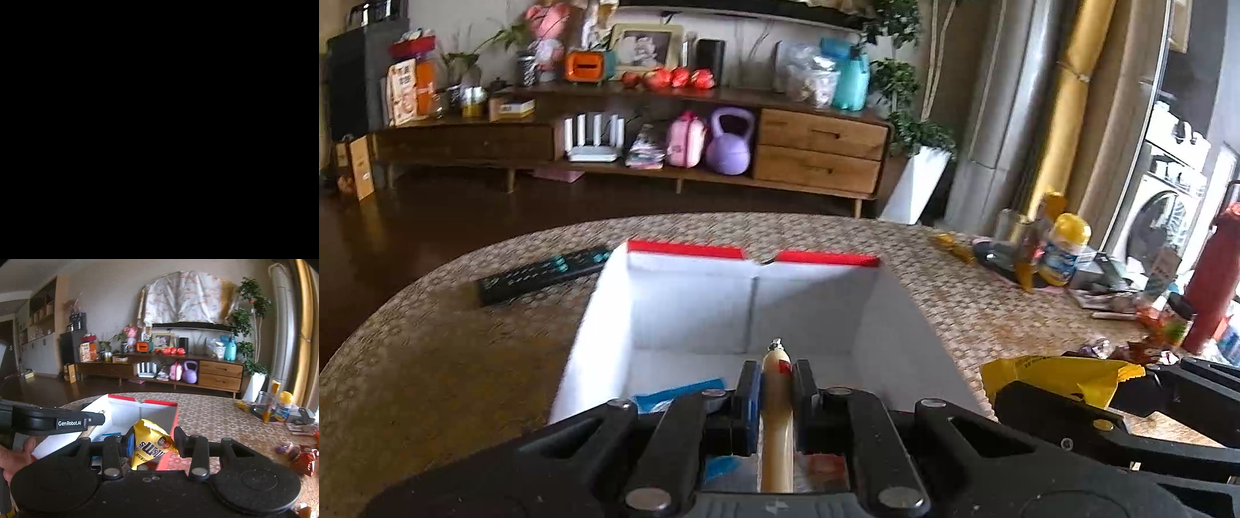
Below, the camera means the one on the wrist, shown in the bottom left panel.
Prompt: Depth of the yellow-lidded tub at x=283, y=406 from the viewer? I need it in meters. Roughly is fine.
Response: 0.4

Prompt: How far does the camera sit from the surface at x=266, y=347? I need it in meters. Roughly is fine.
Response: 1.3

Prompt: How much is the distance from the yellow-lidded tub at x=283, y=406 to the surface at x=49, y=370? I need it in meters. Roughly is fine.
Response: 3.6

